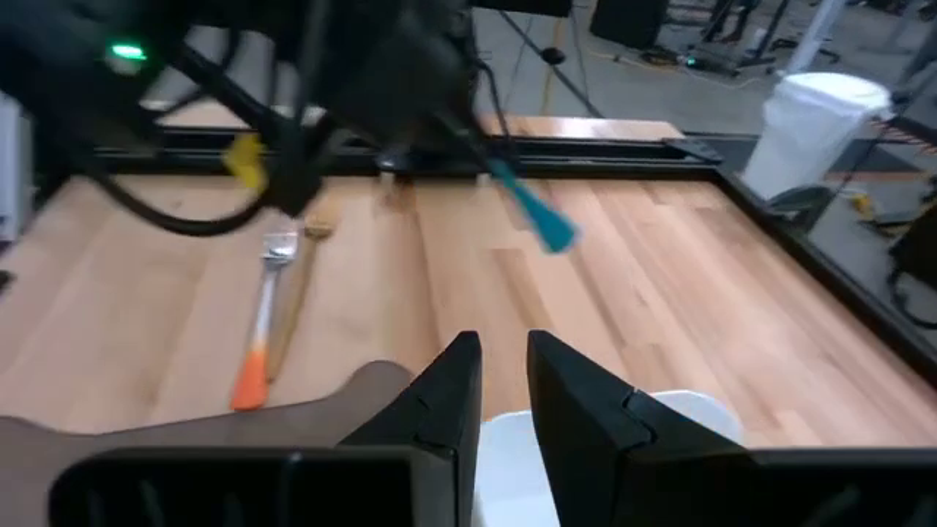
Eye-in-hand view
(1) How much does the wrist need to advance for the fingertips to be even with the orange handle at (254, 375)? Give it in m. Digits only.
Solution: 0.18
(2) How far should the hand move laterally to line up with the orange handle at (254, 375)? Give it in m.
Solution: left by 0.15
(3) how much up/down does the arm need to go, in the gripper frame, to face the orange handle at (254, 375) straight on
Give it in m.
Solution: down by 0.12
